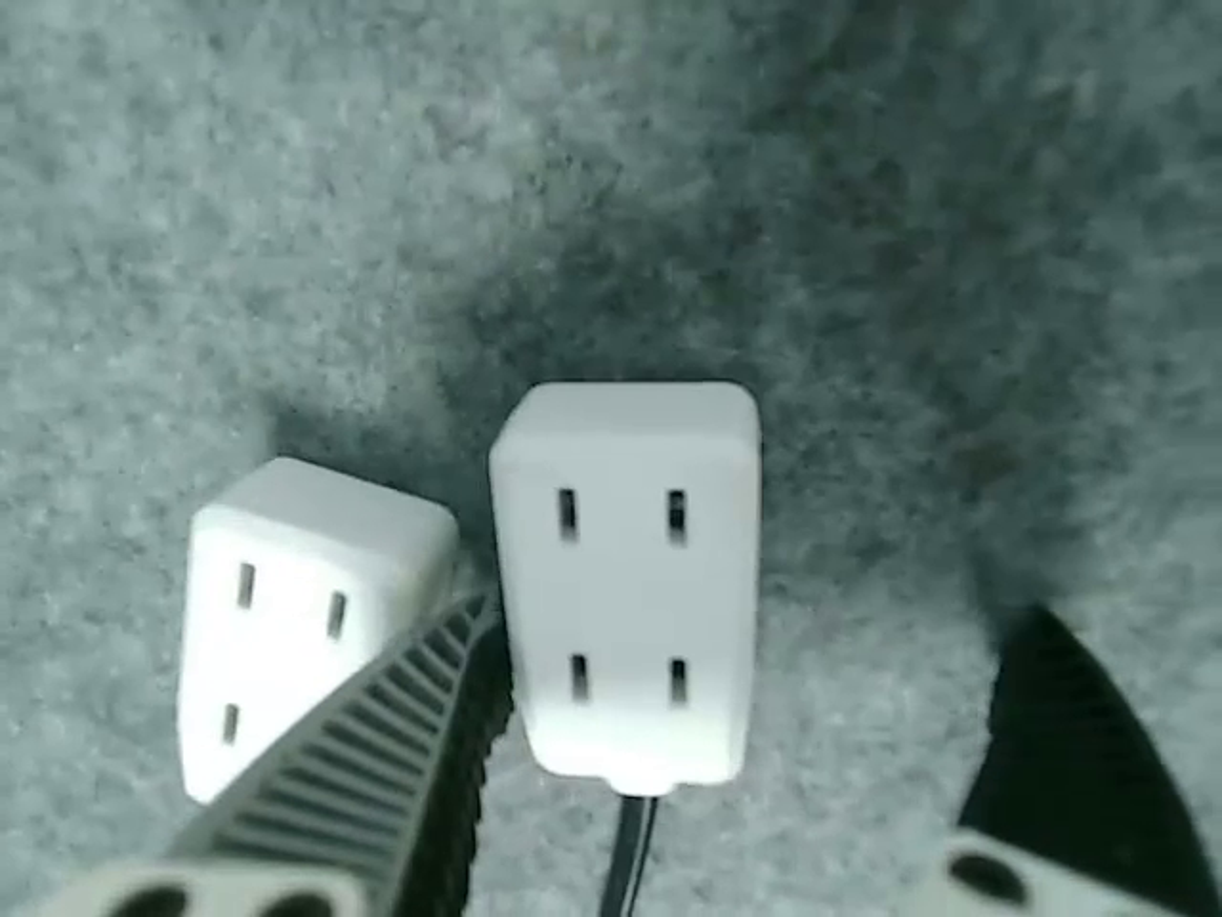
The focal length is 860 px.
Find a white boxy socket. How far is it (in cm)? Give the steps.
Location: (627, 574)
Edges: (510, 649), (755, 649)
Size in the image = 755 - 510 = 245 px
Actual size ≈ 3.3 cm
Depth = focal length * actual size / size in the image = 860 * 3.3 / 245 = 11.6 cm
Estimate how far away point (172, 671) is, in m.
0.157
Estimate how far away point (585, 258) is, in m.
0.115
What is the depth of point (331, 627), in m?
0.126
